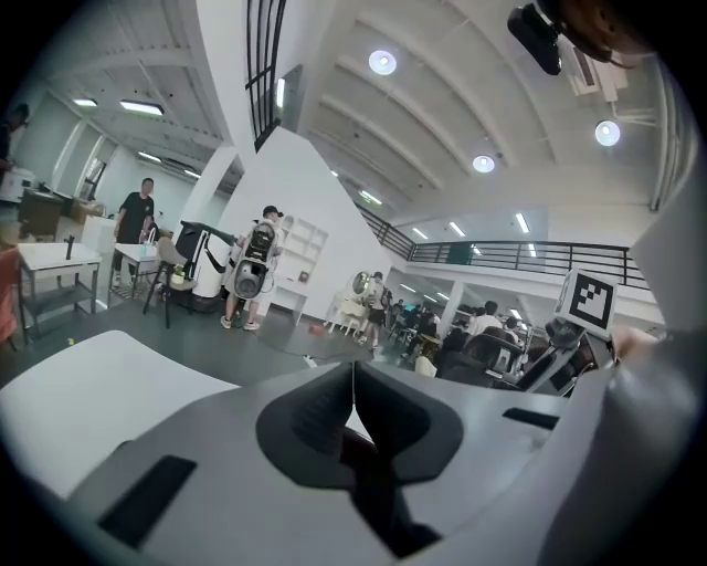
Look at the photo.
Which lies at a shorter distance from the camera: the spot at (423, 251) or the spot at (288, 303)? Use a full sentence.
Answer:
Between the spot at (423, 251) and the spot at (288, 303), the one more in the foreground is the spot at (288, 303).
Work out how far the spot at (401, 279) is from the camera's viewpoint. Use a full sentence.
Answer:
Seen from the camera, the spot at (401, 279) lies at a depth of 636 centimetres.
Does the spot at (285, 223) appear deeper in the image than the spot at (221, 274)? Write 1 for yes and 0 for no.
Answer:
1
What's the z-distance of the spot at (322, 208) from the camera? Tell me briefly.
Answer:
The camera depth at the spot at (322, 208) is 360 centimetres.
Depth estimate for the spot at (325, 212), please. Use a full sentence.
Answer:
Judging by eye, the spot at (325, 212) is 364 centimetres from the camera.
